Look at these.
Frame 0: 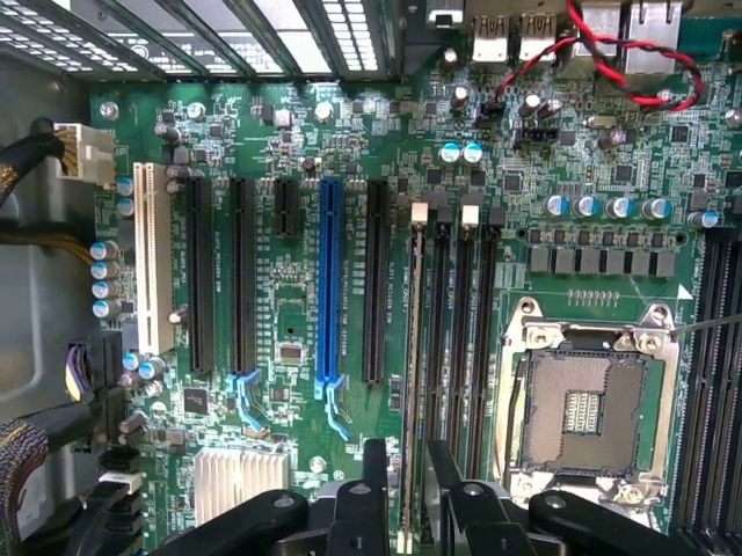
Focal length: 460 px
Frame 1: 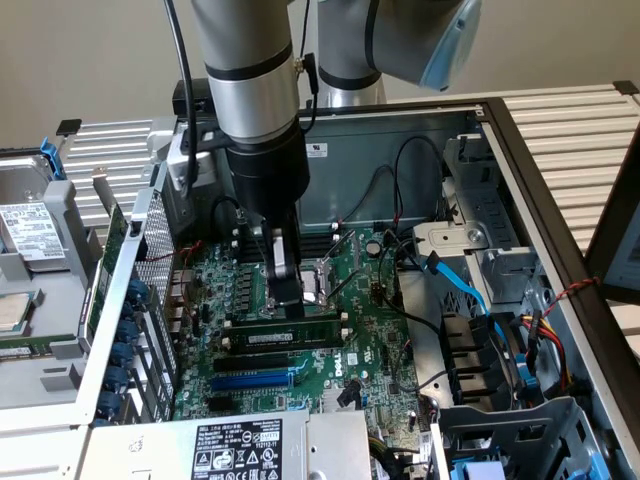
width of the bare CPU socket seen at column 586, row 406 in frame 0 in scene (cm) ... 4.9
